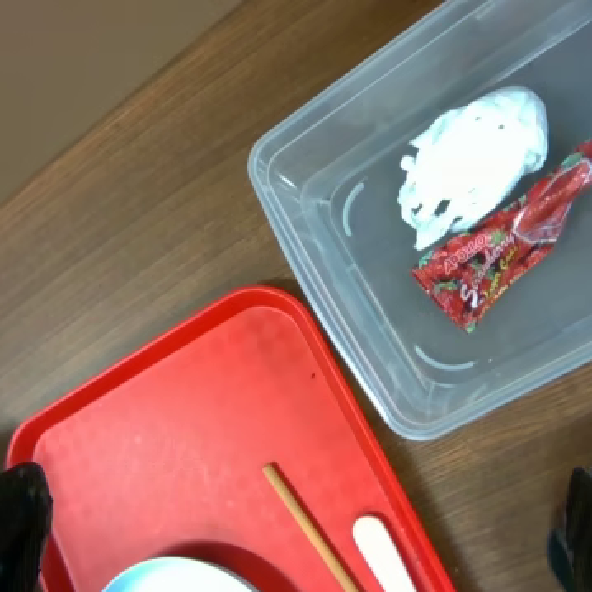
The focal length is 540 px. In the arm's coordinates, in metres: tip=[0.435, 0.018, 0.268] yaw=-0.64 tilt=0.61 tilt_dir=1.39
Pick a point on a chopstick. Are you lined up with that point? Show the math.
Chopstick: pixel (271, 472)
Spot straight below the gripper: (427, 391)
Error right in the image ≈ -0.110 m
Error up in the image ≈ -0.060 m
Image right, in the arm's axes = (cos(yaw), sin(yaw)) = (cos(-0.64), sin(-0.64)) = (0.802, -0.597)
Image up, in the arm's axes = (-sin(yaw), cos(yaw)) = (0.597, 0.802)
Move = error right · image right + error up · image up = -0.110 · (0.802, -0.597) + (-0.060) · (0.597, 0.802) = (-0.124, 0.018) m
New position = tip + move = (0.435, 0.018) + (-0.124, 0.018) = (0.311, 0.036) m
Length of the move = √((-0.124)² + 0.018²) = 0.125 m
Lined up (within 0.02 m)? 0.125 ≥ 0.02, so no
